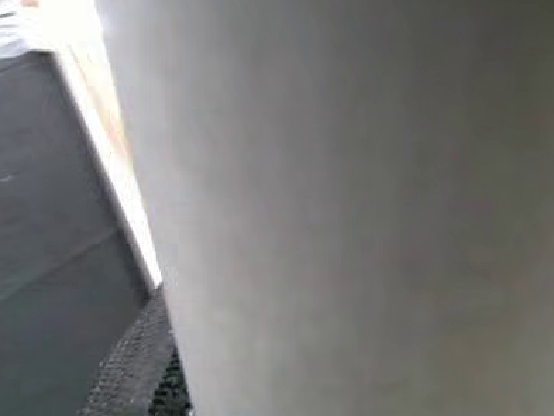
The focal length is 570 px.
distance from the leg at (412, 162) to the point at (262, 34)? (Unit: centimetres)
Straight line: 1.4 cm.
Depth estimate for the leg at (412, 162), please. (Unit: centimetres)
I'd say 4.2 cm.
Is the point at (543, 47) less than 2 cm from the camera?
no
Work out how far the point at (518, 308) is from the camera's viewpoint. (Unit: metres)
0.048 m from the camera.
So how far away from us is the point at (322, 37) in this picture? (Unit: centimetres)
Close to 3.9 cm.
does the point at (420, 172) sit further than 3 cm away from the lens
yes
